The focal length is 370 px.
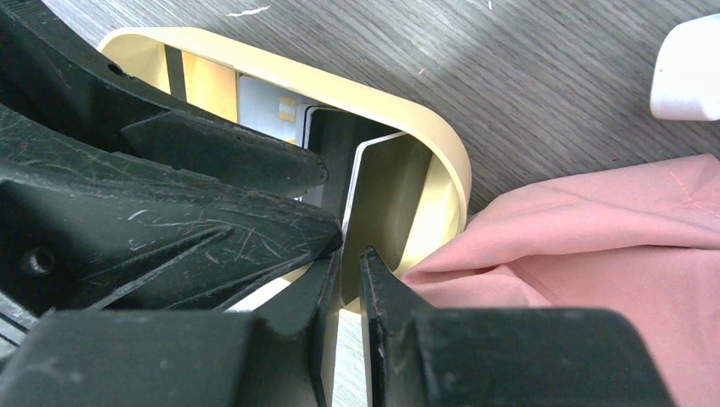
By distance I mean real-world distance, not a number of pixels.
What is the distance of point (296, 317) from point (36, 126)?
0.07 m

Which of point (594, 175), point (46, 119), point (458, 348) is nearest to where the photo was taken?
point (458, 348)

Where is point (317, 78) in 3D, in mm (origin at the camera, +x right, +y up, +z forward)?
(-16, 55, 154)

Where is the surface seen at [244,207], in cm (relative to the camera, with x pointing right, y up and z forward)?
(-3.0, 0.0, 10.1)

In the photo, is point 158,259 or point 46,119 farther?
point 46,119

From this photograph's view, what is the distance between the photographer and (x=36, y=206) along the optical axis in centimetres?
8.0

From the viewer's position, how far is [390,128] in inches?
6.02

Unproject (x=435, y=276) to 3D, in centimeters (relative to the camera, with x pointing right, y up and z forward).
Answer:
(3.3, -2.8, 15.0)

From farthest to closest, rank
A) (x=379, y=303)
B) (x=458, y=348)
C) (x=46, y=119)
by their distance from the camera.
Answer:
1. (x=46, y=119)
2. (x=379, y=303)
3. (x=458, y=348)

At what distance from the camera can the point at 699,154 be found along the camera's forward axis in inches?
5.46

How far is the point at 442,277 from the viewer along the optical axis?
0.491ft

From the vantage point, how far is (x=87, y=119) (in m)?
0.12

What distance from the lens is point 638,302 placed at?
0.470 feet

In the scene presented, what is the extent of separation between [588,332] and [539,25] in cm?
14.3

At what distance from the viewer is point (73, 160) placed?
8.3 centimetres

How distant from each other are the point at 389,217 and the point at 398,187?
1.5 centimetres

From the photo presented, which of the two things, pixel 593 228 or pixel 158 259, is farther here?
pixel 593 228

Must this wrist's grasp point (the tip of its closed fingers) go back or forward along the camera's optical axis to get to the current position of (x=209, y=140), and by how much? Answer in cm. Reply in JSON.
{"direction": "back", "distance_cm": 1.8}

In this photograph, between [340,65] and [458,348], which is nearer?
[458,348]

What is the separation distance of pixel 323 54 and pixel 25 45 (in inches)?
4.29

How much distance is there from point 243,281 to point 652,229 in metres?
0.14

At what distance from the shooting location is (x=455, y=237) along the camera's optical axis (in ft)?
0.49

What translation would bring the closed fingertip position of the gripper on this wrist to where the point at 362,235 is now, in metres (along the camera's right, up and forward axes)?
(0.006, 0.006, 0.008)

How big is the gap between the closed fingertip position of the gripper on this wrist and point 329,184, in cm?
3.3

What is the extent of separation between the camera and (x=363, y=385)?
27.4cm

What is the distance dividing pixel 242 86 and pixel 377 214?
88 mm

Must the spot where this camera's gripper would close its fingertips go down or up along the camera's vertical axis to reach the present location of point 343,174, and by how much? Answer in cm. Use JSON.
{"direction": "up", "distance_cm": 3.3}
